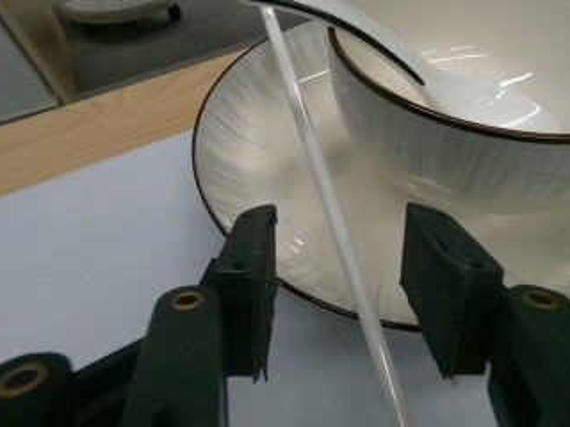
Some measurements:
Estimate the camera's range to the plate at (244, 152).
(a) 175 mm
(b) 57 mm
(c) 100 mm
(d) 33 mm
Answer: (a)
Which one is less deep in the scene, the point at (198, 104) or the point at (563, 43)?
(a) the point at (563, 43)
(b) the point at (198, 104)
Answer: (a)
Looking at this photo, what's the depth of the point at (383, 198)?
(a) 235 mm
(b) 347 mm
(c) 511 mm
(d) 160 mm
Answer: (d)
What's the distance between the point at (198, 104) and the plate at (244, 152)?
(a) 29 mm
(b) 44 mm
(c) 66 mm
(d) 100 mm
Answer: (d)
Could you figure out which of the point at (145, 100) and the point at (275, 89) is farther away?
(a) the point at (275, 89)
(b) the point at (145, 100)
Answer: (b)
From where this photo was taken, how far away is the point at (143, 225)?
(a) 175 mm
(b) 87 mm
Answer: (a)
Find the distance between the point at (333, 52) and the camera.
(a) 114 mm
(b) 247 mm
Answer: (a)
